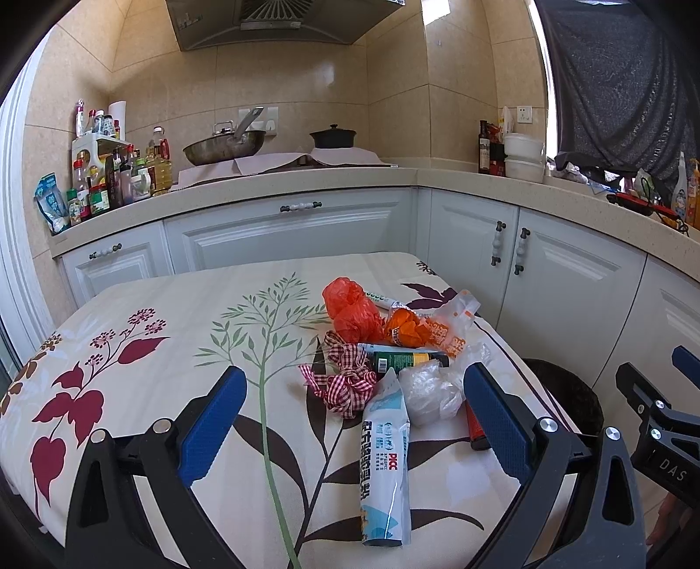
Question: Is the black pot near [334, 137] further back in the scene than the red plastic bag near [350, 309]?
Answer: yes

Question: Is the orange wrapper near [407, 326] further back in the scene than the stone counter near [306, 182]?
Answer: no

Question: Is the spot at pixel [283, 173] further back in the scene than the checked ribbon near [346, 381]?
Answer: yes

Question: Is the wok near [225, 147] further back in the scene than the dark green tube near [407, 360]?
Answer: yes

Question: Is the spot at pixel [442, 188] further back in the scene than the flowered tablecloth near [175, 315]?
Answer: yes

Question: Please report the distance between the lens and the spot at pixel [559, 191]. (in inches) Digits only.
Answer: 15.8

